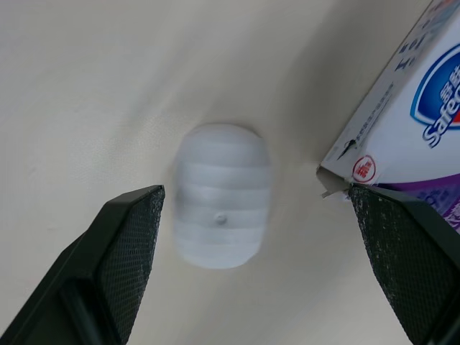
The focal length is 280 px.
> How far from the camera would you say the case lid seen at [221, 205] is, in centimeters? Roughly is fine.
~12 centimeters
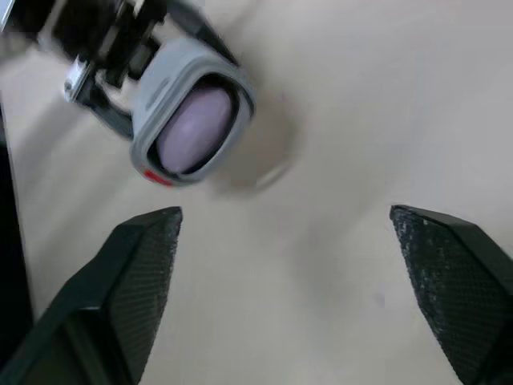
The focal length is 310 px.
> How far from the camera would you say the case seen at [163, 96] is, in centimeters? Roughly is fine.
~14 centimeters
